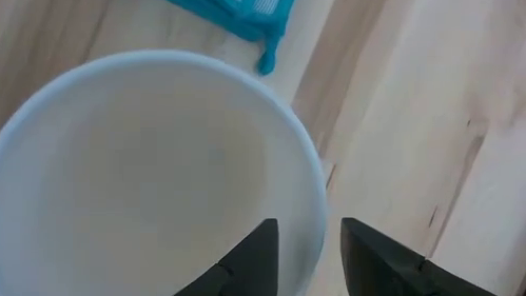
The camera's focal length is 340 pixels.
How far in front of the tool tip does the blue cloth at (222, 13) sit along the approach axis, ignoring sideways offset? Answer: 7.5 centimetres from the fingertips.
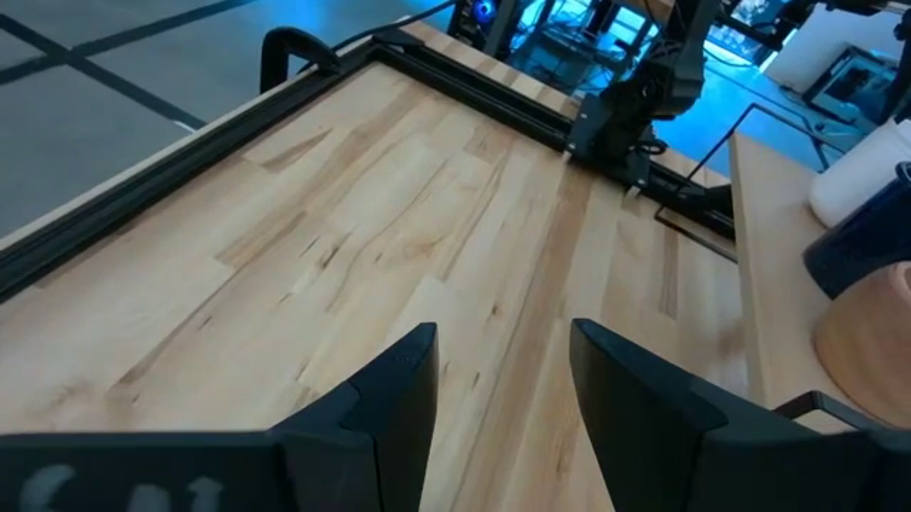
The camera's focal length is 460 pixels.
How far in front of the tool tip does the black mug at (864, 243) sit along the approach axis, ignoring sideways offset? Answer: 23.8 centimetres from the fingertips.
